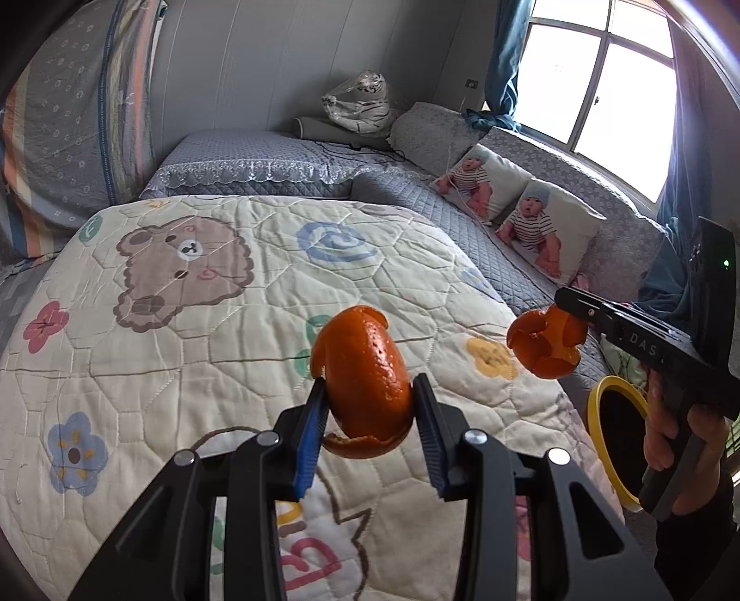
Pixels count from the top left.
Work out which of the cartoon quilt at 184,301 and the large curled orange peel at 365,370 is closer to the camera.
The large curled orange peel
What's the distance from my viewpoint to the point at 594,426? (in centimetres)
29.8 cm
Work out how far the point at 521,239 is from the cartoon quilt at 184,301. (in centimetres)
111.8 cm
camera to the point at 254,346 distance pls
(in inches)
9.5 in
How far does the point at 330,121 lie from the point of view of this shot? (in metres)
1.629 m
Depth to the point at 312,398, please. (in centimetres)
10.0 cm
